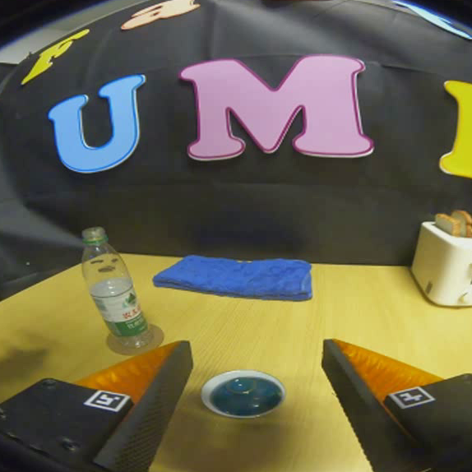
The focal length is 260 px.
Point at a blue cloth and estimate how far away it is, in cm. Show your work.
Location: (233, 276)
Edge pixels: (158, 273), (311, 281)
Size in pixels = √((311 − 158)² + (281 − 273)²) = 153 px
Actual size ≈ 32.8 cm
Depth = focal length × actual size ÷ size in pixels = 260 × 32.8 ÷ 153 = 55.7 cm
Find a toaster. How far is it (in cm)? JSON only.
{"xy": [455, 263], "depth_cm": 36.9}
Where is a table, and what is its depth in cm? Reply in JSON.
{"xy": [352, 309], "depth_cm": 44.1}
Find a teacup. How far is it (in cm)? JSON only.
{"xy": [242, 393], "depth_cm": 23.9}
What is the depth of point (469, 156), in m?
0.399
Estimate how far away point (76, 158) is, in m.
0.551
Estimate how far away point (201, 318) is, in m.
0.431
